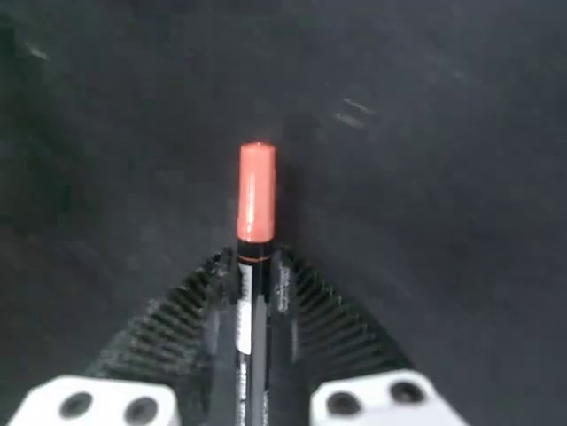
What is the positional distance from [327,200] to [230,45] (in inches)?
2.16

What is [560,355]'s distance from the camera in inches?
5.88

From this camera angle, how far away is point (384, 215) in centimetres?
13.2

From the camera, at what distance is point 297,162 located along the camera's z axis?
12.6 cm

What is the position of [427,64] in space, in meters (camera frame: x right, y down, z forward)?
(0.043, -0.041, 0.116)

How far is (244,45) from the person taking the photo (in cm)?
11.5

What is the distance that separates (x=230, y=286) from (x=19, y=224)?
0.075 m

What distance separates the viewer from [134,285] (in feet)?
0.461

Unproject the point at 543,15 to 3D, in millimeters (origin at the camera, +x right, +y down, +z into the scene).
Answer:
(74, -53, 111)

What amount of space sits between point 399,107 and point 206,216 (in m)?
0.069

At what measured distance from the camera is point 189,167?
0.126 meters

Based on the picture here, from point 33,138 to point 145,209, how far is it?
0.039 metres

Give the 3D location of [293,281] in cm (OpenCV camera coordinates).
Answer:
(0.5, 2.1, 11.2)

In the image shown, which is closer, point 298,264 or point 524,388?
point 298,264

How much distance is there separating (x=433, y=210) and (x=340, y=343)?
0.203 ft

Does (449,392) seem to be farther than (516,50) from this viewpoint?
Yes

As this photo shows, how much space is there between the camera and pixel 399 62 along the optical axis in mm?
116

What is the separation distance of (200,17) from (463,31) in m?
0.073

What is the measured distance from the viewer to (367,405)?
0.243ft

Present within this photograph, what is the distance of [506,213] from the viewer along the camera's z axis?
0.431ft
